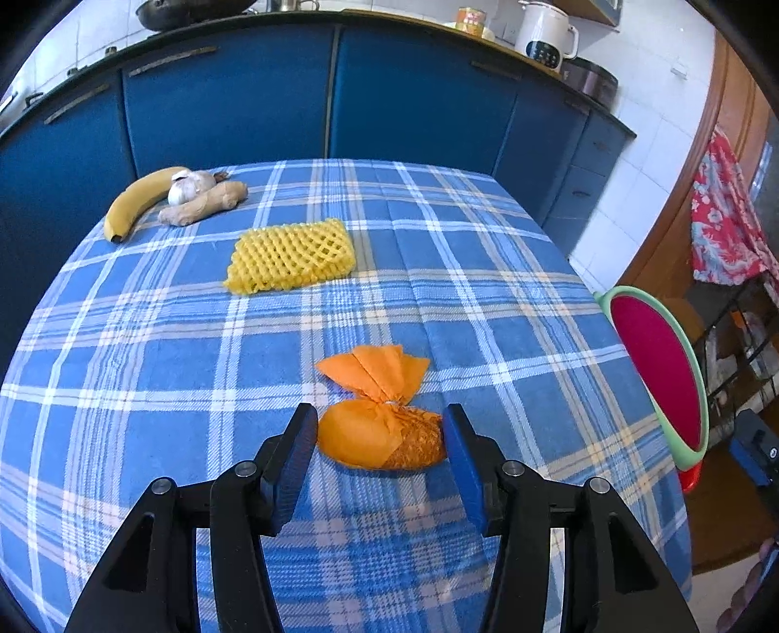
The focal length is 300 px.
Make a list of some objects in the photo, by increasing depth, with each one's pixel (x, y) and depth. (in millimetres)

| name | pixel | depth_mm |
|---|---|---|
| yellow foam net | [283, 257] | 186 |
| garlic bulb | [187, 184] | 227 |
| ginger root | [226, 195] | 235 |
| blue cabinet | [403, 94] | 460 |
| blue cabinet | [545, 132] | 642 |
| blue cabinet | [602, 142] | 736 |
| blue cabinet | [581, 190] | 918 |
| blue cabinet | [565, 233] | 1110 |

